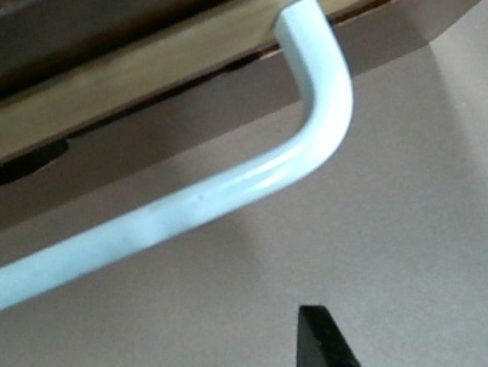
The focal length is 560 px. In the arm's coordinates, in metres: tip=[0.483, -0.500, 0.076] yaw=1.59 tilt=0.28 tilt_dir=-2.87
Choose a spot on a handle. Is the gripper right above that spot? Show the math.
Handle: at (137, 220)
Where the gripper would land: (162, 299)
Offset right in the picture ≈ 0.011 m, after correcting for the viewing angle (in raw pixels, the point is left of the landing spot)
Offset up in the picture ≈ 0.032 m
Picture right, in the arm's axes = (cos(yaw), sin(yaw)) = (cos(1.59), sin(1.59)) = (-0.019, 1.000)
Picture up, in the arm's axes = (-sin(yaw), cos(yaw)) = (-1.000, -0.019)
Move = offset right * picture right + offset up * picture up = 0.011 * (-0.019, 1.000) + 0.032 * (-1.000, -0.019) = (-0.032, 0.010) m
Goal = tip + move = (0.483, -0.500) + (-0.032, 0.010) = (0.451, -0.490) m
Length of the move = sqrt((-0.032)^2 + 0.010^2) = 0.034 m
Lined up (within 0.02 m)? 0.034 >= 0.02, so no
